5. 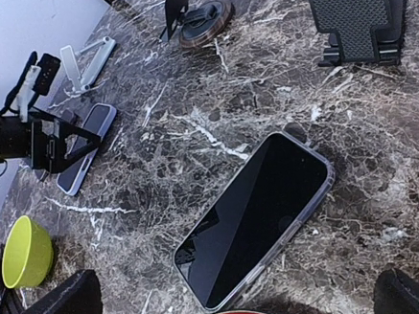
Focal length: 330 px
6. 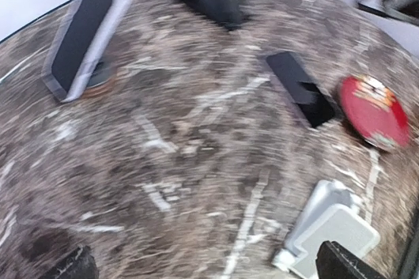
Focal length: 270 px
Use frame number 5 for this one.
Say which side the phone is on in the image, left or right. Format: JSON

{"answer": "right"}

